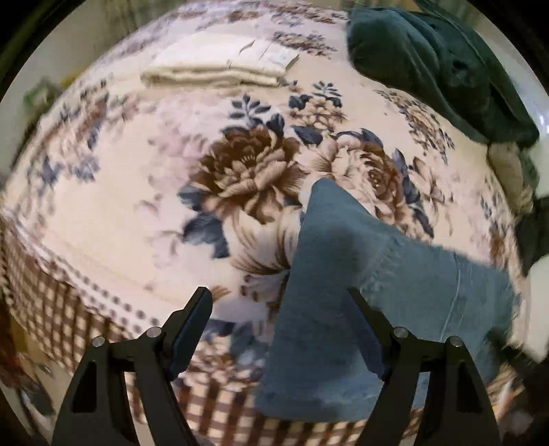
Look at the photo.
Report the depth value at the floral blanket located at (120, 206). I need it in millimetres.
212 mm.
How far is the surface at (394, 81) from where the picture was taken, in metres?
0.349 m.
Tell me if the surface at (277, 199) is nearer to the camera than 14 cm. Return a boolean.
False
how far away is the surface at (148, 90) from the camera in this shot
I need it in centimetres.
28.2 cm.
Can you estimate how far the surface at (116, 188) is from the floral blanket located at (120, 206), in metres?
0.031 m.
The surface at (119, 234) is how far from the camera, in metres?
0.202 m.
